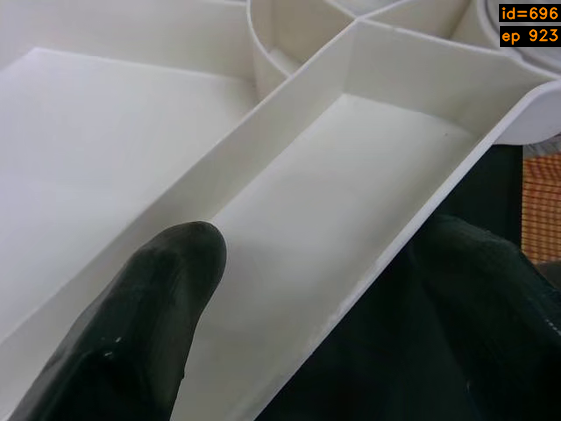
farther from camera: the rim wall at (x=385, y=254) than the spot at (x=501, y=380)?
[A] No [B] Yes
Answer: B
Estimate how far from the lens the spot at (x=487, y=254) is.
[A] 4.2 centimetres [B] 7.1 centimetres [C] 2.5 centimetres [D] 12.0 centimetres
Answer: B
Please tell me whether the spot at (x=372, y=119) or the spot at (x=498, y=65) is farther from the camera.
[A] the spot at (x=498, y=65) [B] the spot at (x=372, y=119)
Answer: B
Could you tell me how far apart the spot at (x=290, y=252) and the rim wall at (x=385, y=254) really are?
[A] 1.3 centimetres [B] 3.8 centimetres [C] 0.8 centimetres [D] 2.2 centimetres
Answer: B
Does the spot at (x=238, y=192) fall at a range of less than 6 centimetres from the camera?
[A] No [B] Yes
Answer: A
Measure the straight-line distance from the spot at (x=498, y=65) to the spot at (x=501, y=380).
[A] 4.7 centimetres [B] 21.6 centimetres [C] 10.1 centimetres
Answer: C
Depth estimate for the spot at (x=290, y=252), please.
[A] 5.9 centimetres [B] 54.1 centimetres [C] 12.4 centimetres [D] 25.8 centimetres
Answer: C
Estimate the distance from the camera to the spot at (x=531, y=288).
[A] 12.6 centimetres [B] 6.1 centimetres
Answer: B
